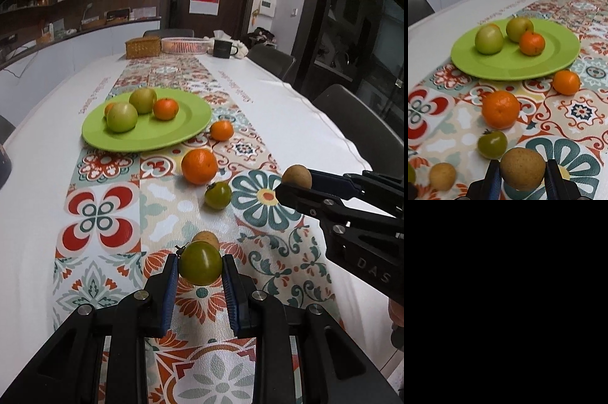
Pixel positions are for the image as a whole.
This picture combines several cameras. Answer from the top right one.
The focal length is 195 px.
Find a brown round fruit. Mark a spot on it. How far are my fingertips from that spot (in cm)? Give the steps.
Where the fingertips would meet: pixel (524, 166), depth: about 12.9 cm
Brown round fruit: pixel (522, 169), depth: about 10.0 cm
Ahead = object depth - fingertip depth = 10.0 - 12.9 = -2.9 cm
Right of the fingertips: about -0.1 cm
Down from the fingertips: about -0.7 cm
Total distance = sqrt(ahead^2 + right^2 + down^2) = sqrt((-2.9)^2 + (-0.1)^2 + (-0.7)^2) = 3.0 cm
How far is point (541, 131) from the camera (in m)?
0.211
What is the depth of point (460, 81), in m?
0.276
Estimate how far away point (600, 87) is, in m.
0.258
